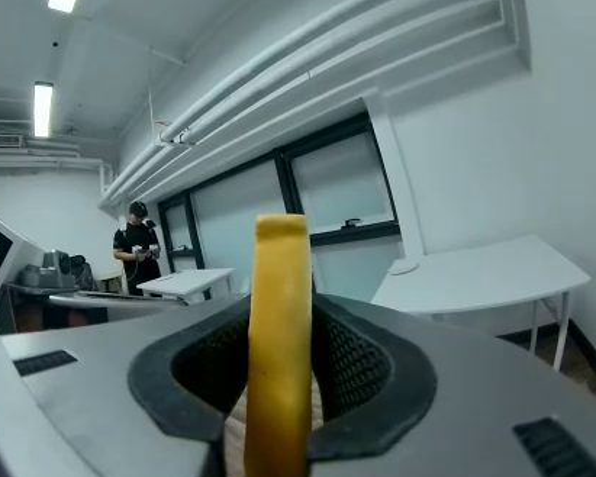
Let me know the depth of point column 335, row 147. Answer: 1.66 meters
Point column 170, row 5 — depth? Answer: 1.09 meters
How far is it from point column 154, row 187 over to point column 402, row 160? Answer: 3.14 meters
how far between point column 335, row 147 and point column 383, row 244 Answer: 0.87 meters
